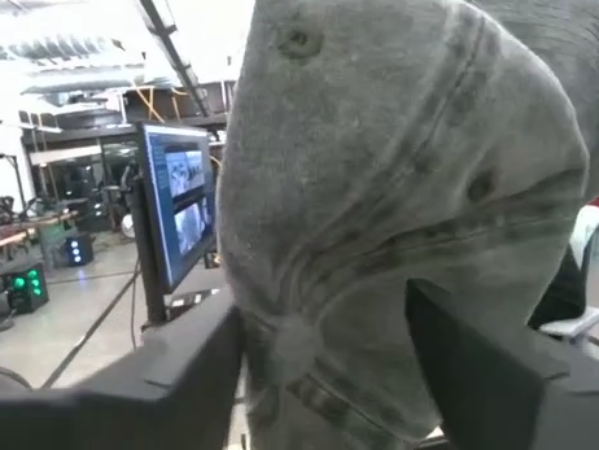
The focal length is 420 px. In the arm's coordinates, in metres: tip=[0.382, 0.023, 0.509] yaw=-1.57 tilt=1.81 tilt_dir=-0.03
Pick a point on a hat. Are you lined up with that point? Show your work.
Hat: at (409, 178)
Going straight down, the gripper lands at: (334, 395)
Gap right in the image: about 0.021 m
Gap up in the image: about -0.018 m, after correcting for the viewing angle (in raw pixels, the point is above the landing spot)
Image right, in the arm's axes = (cos(yaw), sin(yaw)) = (cos(-1.57), sin(-1.57)) = (0.001, -1.000)
Image up, in the arm's axes = (-sin(yaw), cos(yaw)) = (1.000, 0.001)
Move = gap right * image right + gap up * image up = 0.021 * (0.001, -1.000) + (-0.018) * (1.000, 0.001) = (-0.018, -0.021) m
Target = tip + move = (0.382, 0.023) + (-0.018, -0.021) = (0.364, 0.002) m
Distance to move = sqrt((-0.018)^2 + (-0.021)^2) = 0.028 m
Lined up (within 0.02 m)? 0.028 >= 0.02, so no
